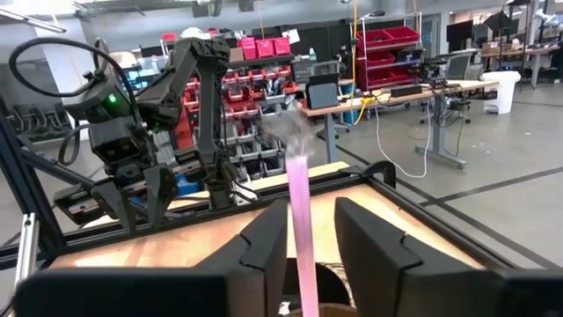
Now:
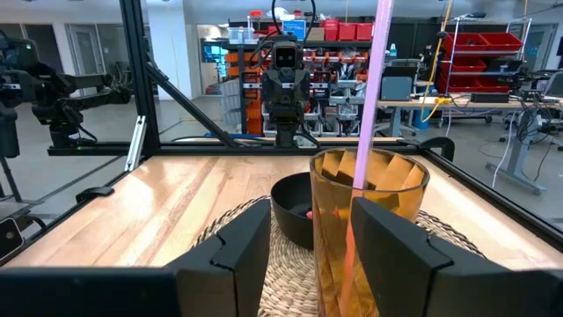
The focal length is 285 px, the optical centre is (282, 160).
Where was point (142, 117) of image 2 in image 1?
[29, 215]
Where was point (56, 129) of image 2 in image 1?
out of view
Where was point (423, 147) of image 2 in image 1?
[366, 175]
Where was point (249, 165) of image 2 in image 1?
[184, 245]
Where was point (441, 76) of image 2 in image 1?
[359, 72]
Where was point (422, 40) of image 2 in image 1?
[336, 42]
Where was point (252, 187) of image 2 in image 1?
hidden
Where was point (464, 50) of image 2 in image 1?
[374, 46]
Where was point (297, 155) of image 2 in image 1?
[238, 213]
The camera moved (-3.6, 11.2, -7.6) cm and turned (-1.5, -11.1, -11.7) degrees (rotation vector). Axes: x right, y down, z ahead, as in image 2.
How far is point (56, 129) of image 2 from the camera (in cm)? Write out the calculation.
In image 1: out of view, so can't triangulate
Depth ≈ 74.3 cm
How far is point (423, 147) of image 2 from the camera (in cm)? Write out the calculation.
In image 1: (366, 175)
Lens distortion: small
Without the rotation = (366, 175) rotated by (1.5, 11.1, 11.7) degrees = (425, 192)
Disparity in y = 192 − 147 = 45 px
Pixels from centre = 192 − 160 = 32 px
Depth = (focal length × move down − pixels from centre × move ahead) / disparity = (285 × 11.2 − 32 × (-7.6)) / 45 = (3192 − (-243.2)) / 45 = 3435.2 / 45 = 76.3 cm
